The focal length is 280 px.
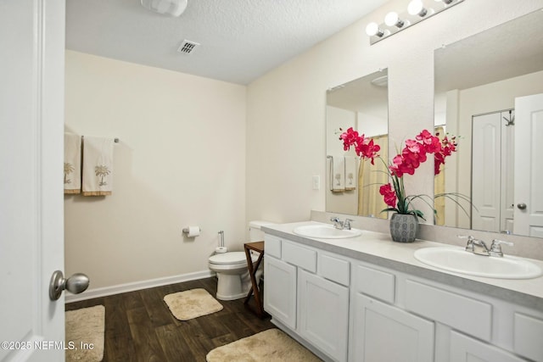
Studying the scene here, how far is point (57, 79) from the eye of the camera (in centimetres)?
68

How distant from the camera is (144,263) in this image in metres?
3.07

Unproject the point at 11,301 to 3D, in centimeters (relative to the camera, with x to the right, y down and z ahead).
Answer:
(-44, 21, 48)

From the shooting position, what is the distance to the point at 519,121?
4.55 feet

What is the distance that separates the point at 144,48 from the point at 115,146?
1030mm

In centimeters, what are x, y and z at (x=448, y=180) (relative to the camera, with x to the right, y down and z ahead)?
(105, -1, 167)

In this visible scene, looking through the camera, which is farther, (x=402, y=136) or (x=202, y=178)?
(x=202, y=178)

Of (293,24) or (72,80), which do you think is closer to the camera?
(293,24)

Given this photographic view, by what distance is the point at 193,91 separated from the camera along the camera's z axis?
11.0 feet

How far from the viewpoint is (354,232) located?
6.56 feet

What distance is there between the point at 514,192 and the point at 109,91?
340 centimetres

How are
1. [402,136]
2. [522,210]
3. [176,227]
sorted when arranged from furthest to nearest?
[176,227] → [402,136] → [522,210]

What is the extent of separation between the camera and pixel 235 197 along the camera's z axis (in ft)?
12.1

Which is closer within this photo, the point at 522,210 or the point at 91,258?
the point at 522,210

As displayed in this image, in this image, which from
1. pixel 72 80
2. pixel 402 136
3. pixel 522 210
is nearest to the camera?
pixel 522 210

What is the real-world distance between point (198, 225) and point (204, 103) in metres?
1.49

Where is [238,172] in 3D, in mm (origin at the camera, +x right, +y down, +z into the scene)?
(-434, -113, 3715)

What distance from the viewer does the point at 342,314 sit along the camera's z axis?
5.18 feet

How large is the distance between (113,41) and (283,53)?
1.57 meters

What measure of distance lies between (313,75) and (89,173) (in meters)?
2.35

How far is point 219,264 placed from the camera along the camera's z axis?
107 inches

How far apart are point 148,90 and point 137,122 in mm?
385

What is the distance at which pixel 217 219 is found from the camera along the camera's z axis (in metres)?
3.53
